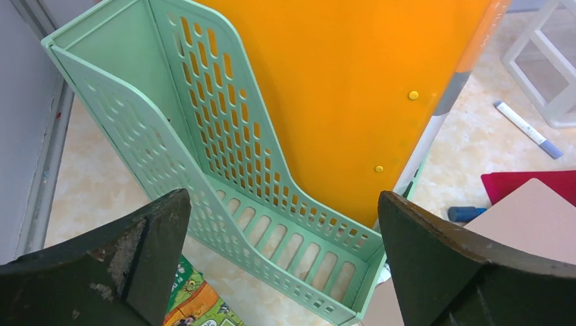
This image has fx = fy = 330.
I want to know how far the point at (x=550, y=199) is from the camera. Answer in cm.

Roughly 42.7 cm

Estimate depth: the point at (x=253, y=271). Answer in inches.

Roughly 14.6 in

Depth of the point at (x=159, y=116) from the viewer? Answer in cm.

Roughly 18.5 cm

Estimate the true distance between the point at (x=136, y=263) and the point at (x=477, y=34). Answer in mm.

Roughly 266 mm

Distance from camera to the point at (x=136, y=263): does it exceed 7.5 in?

Nope

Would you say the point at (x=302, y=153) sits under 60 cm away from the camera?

Yep

